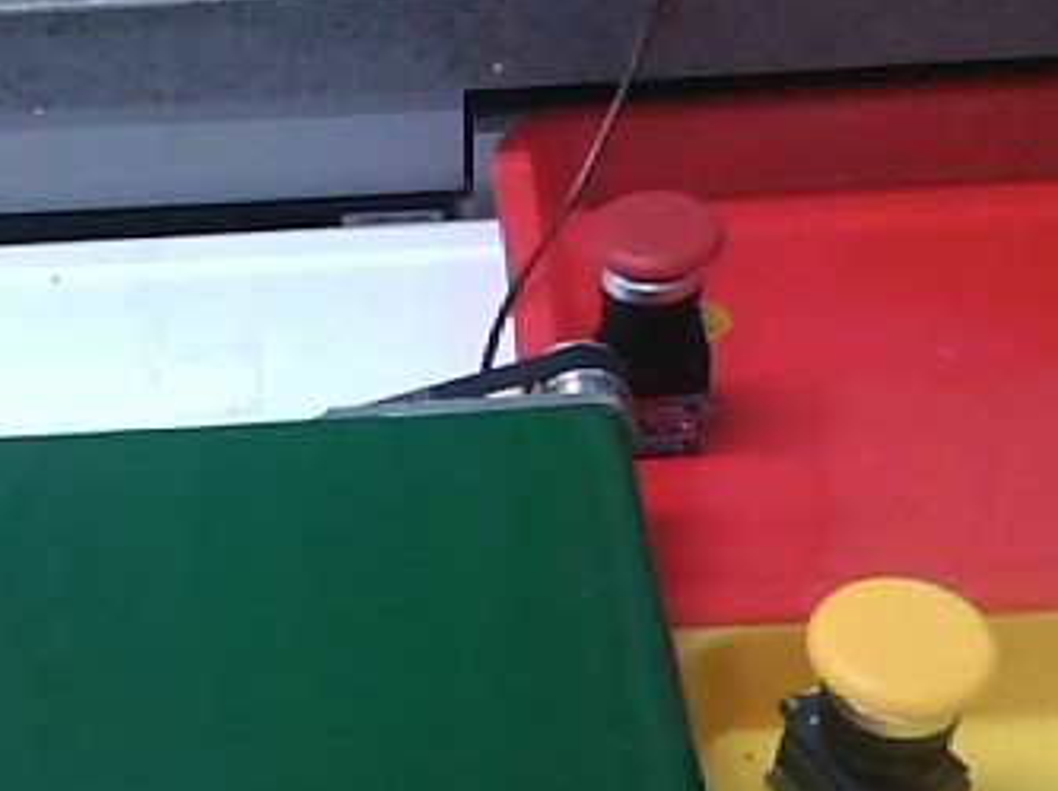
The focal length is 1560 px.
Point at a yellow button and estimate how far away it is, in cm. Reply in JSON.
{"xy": [903, 646], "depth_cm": 32.5}
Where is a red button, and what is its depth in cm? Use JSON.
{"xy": [656, 233], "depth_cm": 43.5}
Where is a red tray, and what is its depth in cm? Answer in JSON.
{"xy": [1030, 357], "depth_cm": 50.2}
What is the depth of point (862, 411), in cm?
49.1
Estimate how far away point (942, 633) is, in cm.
32.6
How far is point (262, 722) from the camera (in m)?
0.34
